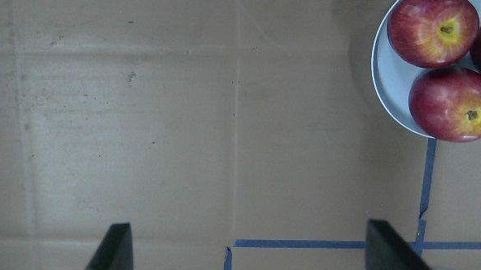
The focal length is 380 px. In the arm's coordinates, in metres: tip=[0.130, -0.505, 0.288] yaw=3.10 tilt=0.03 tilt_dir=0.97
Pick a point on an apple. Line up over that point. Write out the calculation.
Apple: pixel (434, 24)
Spot straight below the gripper: (233, 113)
Gap right in the picture ≈ 0.186 m
Gap up in the picture ≈ 0.095 m
Picture right, in the arm's axes = (cos(yaw), sin(yaw)) = (cos(3.10), sin(3.10)) = (-0.999, 0.042)
Picture up, in the arm's axes = (-sin(yaw), cos(yaw)) = (-0.042, -0.999)
Move = gap right × picture right + gap up × picture up = 0.186 × (-0.999, 0.042) + 0.095 × (-0.042, -0.999) = (-0.190, -0.087) m
New position = tip + move = (0.130, -0.505) + (-0.190, -0.087) = (-0.060, -0.592) m
Distance to move = √((-0.190)² + (-0.087)²) = 0.209 m
Lined up already (within 0.02 m)? 0.209 ≥ 0.02, so no
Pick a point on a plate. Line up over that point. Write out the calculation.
Plate: pixel (395, 75)
Spot straight below the gripper: (233, 113)
Gap right in the picture ≈ 0.181 m
Gap up in the picture ≈ 0.042 m
Picture right, in the arm's axes = (cos(yaw), sin(yaw)) = (cos(3.10), sin(3.10)) = (-0.999, 0.042)
Picture up, in the arm's axes = (-sin(yaw), cos(yaw)) = (-0.042, -0.999)
Move = gap right × picture right + gap up × picture up = 0.181 × (-0.999, 0.042) + 0.042 × (-0.042, -0.999) = (-0.183, -0.034) m
New position = tip + move = (0.130, -0.505) + (-0.183, -0.034) = (-0.053, -0.539) m
Distance to move = √((-0.183)² + (-0.034)²) = 0.186 m
Lined up already (within 0.02 m)? 0.186 ≥ 0.02, so no
